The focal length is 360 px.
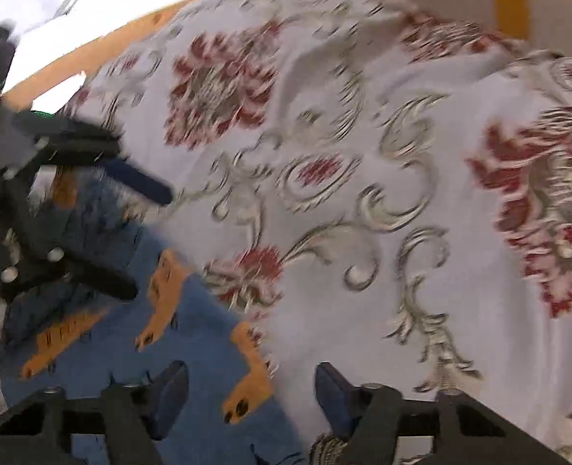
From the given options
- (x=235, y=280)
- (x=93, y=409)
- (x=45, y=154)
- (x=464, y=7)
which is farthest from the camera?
(x=464, y=7)

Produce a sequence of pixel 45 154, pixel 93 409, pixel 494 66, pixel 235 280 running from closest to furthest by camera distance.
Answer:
pixel 93 409, pixel 45 154, pixel 235 280, pixel 494 66

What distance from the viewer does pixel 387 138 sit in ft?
0.97

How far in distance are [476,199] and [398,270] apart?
71 mm

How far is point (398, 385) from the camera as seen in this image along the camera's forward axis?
0.16 m

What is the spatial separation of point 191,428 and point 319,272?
0.423ft

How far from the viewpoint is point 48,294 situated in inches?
9.36

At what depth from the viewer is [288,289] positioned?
0.24m

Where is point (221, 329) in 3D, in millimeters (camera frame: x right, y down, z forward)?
(-35, 52, 189)

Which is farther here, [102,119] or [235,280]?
[102,119]

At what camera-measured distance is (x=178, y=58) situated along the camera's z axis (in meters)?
0.41

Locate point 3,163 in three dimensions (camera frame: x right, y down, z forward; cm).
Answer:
(-16.1, -4.7, 16.1)

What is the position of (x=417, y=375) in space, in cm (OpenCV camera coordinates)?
(6.7, 6.9, 16.3)

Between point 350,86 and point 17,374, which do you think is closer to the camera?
point 17,374

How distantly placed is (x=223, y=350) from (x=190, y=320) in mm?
34

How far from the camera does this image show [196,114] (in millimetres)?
388

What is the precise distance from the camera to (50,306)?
24.0cm

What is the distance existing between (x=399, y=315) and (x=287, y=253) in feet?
0.32

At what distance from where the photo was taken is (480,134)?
236mm

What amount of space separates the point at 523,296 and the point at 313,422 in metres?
0.13

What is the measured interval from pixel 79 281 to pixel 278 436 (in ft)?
0.41

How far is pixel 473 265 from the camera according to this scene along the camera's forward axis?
197mm

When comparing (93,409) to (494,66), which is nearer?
(93,409)
